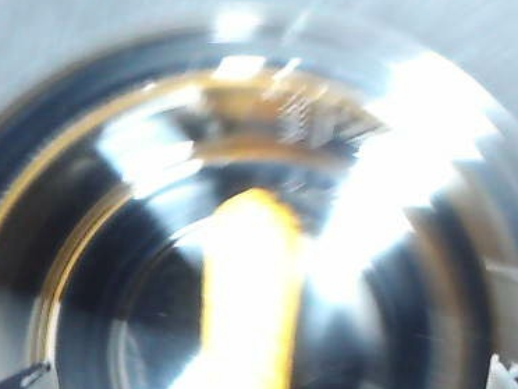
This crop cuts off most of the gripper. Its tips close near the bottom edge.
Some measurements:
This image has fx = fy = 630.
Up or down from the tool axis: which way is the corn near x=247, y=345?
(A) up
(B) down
(B)
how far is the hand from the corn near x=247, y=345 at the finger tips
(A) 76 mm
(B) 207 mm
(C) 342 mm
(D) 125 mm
(D)
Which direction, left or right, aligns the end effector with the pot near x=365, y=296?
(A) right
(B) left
(A)
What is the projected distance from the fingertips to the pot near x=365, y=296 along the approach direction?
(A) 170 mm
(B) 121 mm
(A)
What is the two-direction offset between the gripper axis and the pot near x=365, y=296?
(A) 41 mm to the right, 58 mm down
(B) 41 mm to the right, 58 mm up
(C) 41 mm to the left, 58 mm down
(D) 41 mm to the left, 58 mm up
(A)
